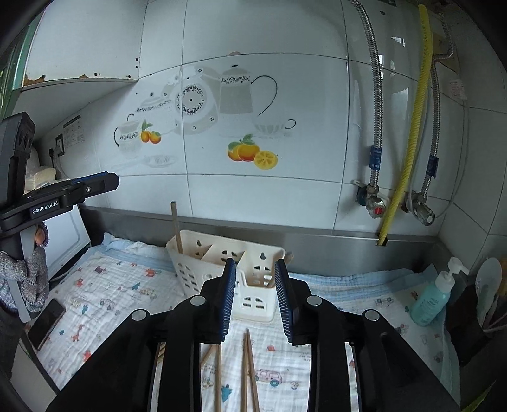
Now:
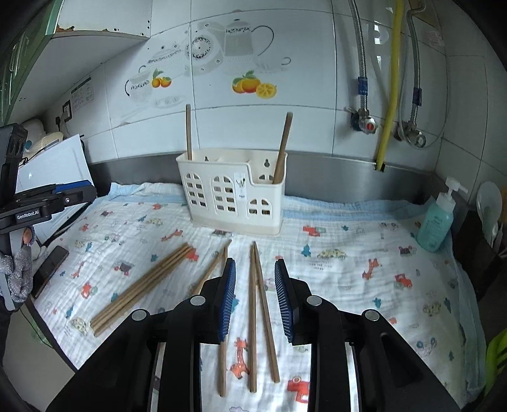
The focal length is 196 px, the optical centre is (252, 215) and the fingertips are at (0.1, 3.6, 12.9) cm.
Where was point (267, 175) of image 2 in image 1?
[262, 267]
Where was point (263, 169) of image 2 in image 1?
[258, 261]
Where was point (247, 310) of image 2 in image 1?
[239, 397]
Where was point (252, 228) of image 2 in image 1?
[245, 316]
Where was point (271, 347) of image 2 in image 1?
out of view
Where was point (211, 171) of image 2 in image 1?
[203, 269]
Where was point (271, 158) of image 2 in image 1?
[267, 252]
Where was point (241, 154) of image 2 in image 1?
[235, 244]
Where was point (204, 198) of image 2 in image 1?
[197, 286]
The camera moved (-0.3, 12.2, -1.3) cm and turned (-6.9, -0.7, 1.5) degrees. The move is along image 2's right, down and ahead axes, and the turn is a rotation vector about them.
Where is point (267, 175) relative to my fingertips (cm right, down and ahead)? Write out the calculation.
Match in image 1: (262, 267)
Lens distortion: small
Without the rotation = (262, 267) rotated by (6.9, 0.7, -1.5) degrees = (265, 242)
Shift in y = 242 - 175 = 67 px
Pixels from centre = 242 - 215 = 27 px
Depth = (focal length * move down - pixels from centre * move ahead) / shift = (196 * 12.2 - 27 * (-1.3)) / 67 = (2391.2 - (-35.1)) / 67 = 2426.3 / 67 = 36.2 cm
Right of the camera ~ 2.7 cm
Down from the camera ~ -7.6 cm
Offset = (right, down, depth) - fingertips = (2.7, -7.6, 36.2) - (0.1, 3.6, 12.9) = (2.6, -11.2, 23.3) cm
Would the fingertips close on that exact spot? no
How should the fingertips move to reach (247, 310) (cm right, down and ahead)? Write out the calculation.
Match in image 1: (239, 397)
Lens distortion: too large to triangulate
Depth ~ 24.1 cm
Right of the camera ~ -0.7 cm
Down from the camera ~ 12.7 cm
Offset = (right, down, depth) - fingertips = (-0.7, 12.7, 24.1) - (0.1, 3.6, 12.9) = (-0.8, 9.1, 11.2) cm
Would the fingertips close on that exact spot? no
